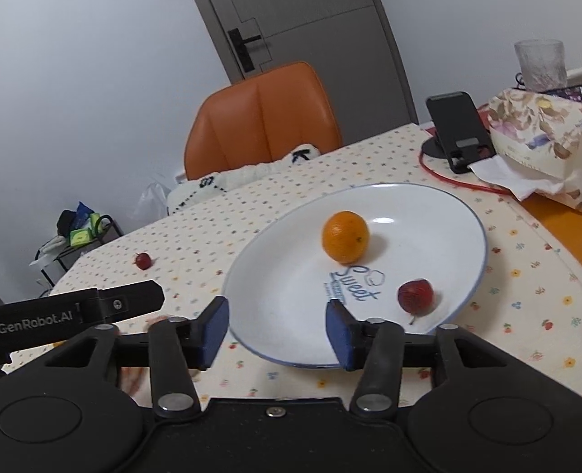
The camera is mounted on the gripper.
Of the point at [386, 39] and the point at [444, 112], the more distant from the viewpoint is the point at [386, 39].
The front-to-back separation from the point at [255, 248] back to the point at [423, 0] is 70 centimetres.
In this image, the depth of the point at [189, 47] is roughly 145 centimetres.
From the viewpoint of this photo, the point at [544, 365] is 14 centimetres away.
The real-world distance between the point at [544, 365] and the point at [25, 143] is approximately 238 centimetres.
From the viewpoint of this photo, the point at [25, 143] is 157 centimetres away.
